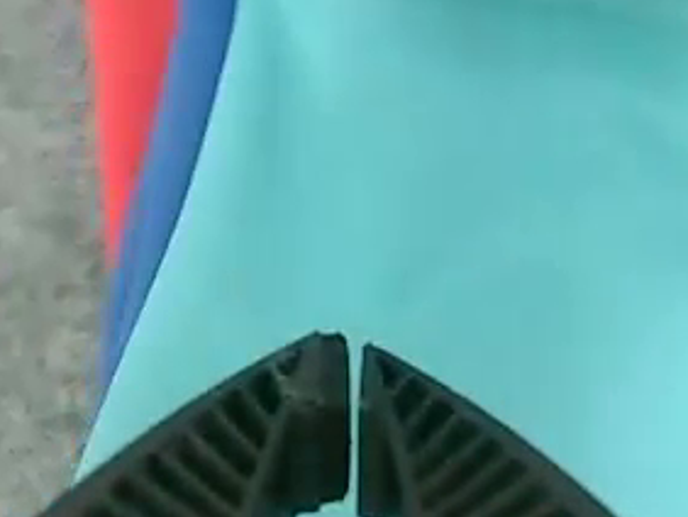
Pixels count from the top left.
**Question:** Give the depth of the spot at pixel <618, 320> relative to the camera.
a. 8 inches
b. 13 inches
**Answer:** a

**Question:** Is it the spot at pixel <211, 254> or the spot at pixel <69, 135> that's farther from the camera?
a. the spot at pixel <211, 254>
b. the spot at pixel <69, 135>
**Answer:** b

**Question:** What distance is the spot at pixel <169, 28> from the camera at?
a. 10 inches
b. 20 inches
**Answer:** a

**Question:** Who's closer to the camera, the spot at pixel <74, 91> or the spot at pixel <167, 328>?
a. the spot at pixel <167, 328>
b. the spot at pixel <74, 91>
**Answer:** a

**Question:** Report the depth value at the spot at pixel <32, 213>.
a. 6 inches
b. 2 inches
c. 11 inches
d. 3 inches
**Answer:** c

